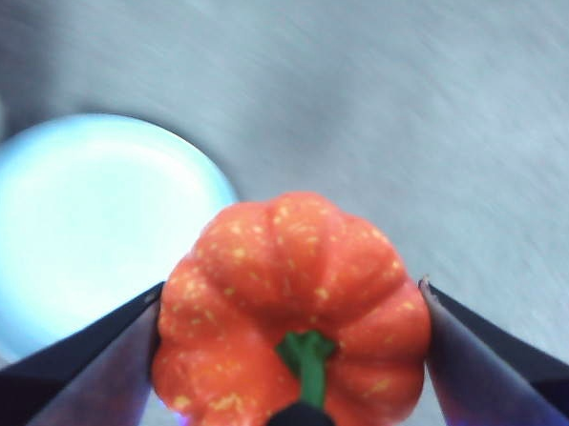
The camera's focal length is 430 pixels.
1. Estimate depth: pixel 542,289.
0.509 meters
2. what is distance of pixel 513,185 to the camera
0.510 meters
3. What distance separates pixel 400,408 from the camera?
0.114 meters
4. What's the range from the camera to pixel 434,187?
0.469 meters
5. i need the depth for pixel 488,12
0.524 meters
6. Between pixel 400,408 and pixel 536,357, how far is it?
0.039 meters
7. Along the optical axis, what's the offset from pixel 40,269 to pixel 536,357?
-0.243 meters
